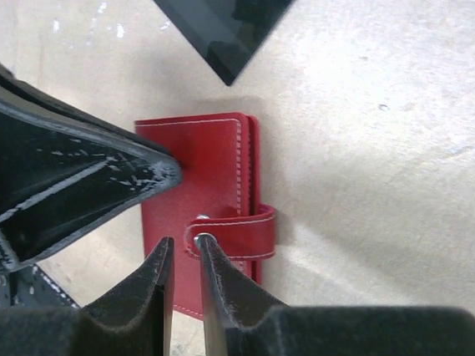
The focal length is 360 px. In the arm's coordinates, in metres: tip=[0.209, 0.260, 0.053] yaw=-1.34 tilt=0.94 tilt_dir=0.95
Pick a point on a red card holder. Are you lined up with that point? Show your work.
Red card holder: pixel (211, 205)
Spot straight below the gripper: (216, 232)
Offset right in the image ≈ -0.009 m
Offset up in the image ≈ 0.010 m
Image right, in the arm's axes = (cos(yaw), sin(yaw)) = (cos(-1.34), sin(-1.34)) = (0.229, -0.973)
Image up, in the arm's axes = (-sin(yaw), cos(yaw)) = (0.973, 0.229)
Move = offset right * image right + offset up * image up = -0.009 * (0.229, -0.973) + 0.010 * (0.973, 0.229) = (0.008, 0.011) m
Target = tip + move = (0.209, 0.260) + (0.008, 0.011) = (0.217, 0.271) m
Distance to move = sqrt(0.008^2 + 0.011^2) = 0.014 m
Lined up (within 0.02 m)? 0.014 < 0.02, so yes
